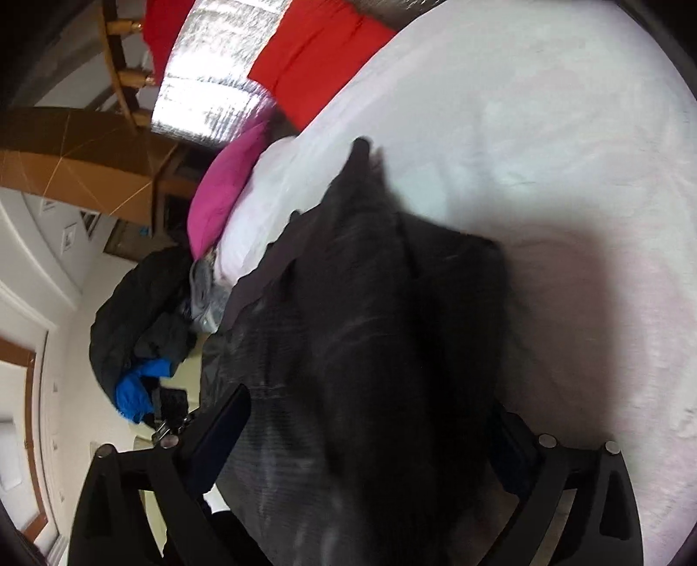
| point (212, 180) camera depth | 0.641 m. |
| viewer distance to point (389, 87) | 0.251 m. |
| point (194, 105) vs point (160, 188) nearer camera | Point (194, 105). |
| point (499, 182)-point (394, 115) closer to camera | Point (499, 182). |
